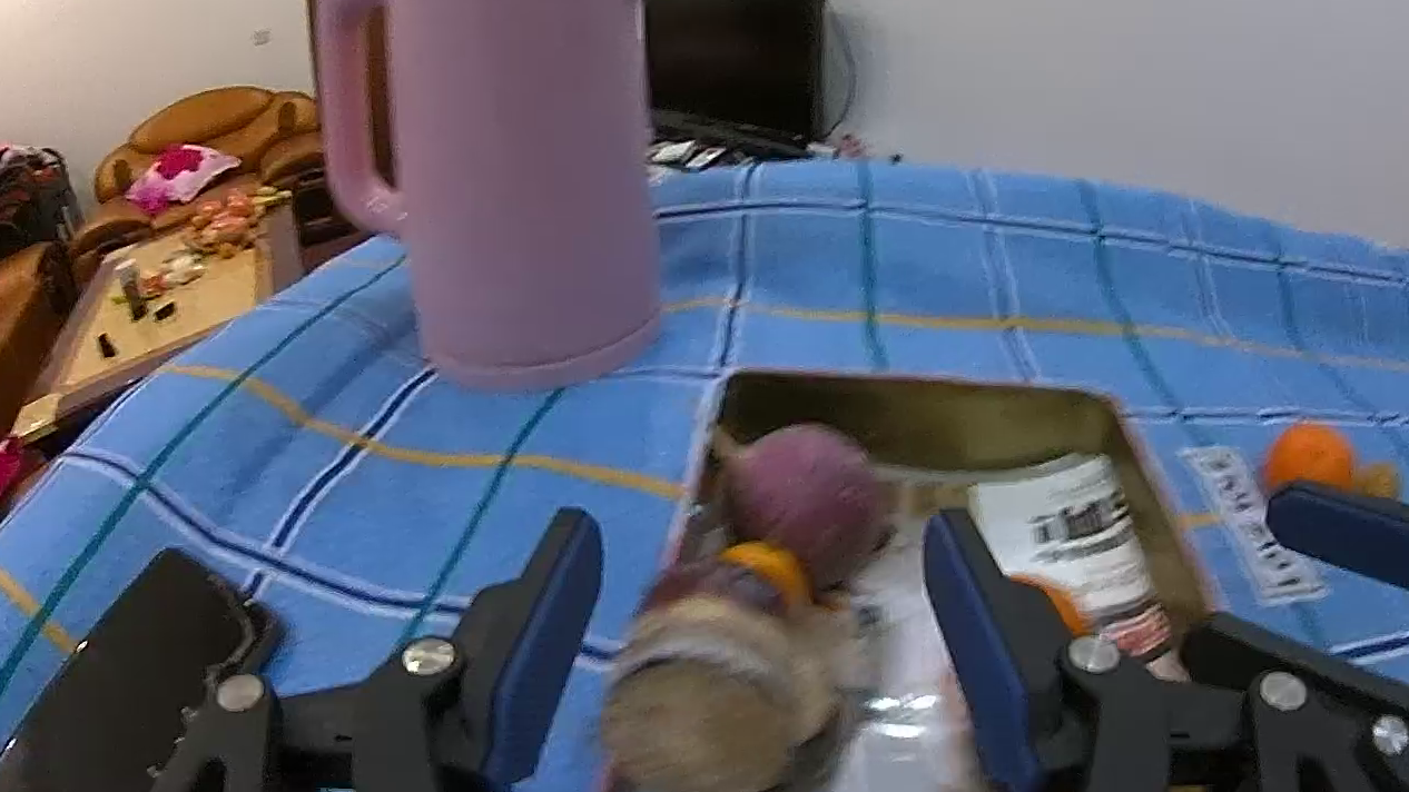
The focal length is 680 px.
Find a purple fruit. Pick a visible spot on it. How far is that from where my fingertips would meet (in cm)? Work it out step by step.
Where the fingertips would meet: at (759, 527), depth ≈ 13.1 cm
Purple fruit: at (807, 491), depth ≈ 18.9 cm
Ahead = object depth - fingertip depth = 18.9 - 13.1 = 5.8 cm
Right of the fingertips ≈ 1.3 cm
Down from the fingertips ≈ 0.5 cm
Distance = √(ahead² + right² + down²) = √(5.8² + 1.3² + 0.5²) = 6.0 cm
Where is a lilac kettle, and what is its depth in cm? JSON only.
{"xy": [515, 204], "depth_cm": 28.2}
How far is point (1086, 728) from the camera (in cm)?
6.6
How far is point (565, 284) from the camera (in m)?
0.306
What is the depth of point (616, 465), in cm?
26.3
